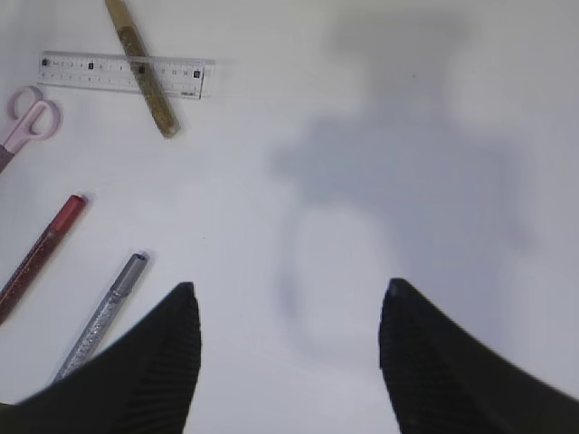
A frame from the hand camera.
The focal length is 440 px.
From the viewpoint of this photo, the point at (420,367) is 90 mm away.
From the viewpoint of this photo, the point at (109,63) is 366 mm away.
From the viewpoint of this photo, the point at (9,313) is 372 mm away.
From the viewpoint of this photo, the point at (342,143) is 330 mm away.
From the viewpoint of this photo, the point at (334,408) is 315 mm away.
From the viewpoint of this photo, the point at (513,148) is 307 mm away.
